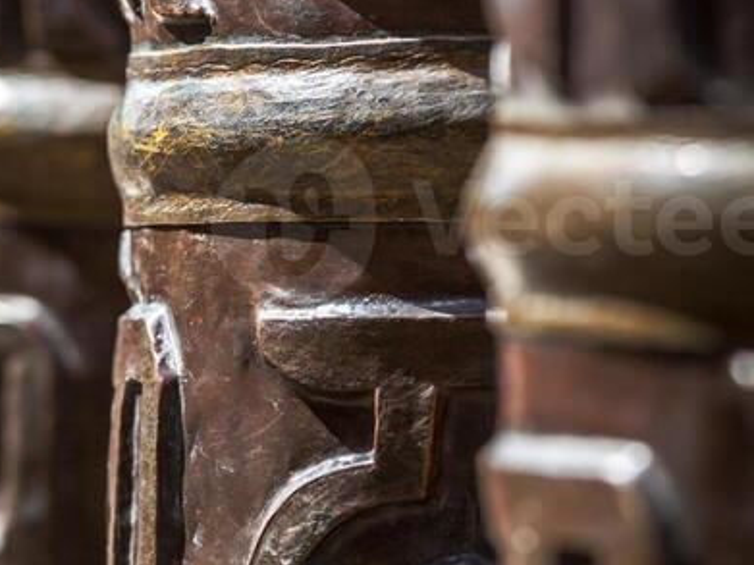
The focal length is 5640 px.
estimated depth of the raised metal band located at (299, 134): 91.8 cm
